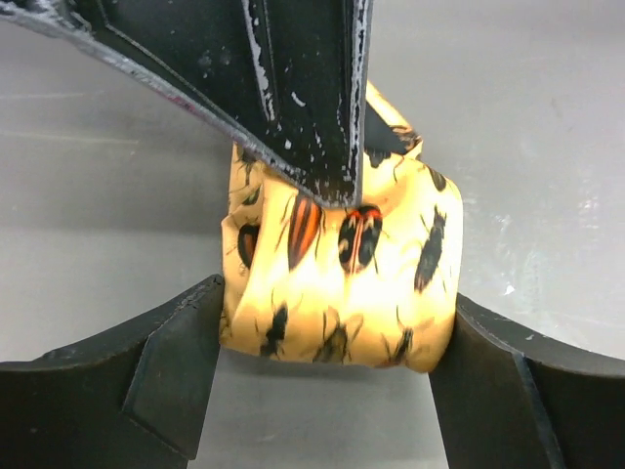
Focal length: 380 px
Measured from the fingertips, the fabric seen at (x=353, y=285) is 4.5cm away.
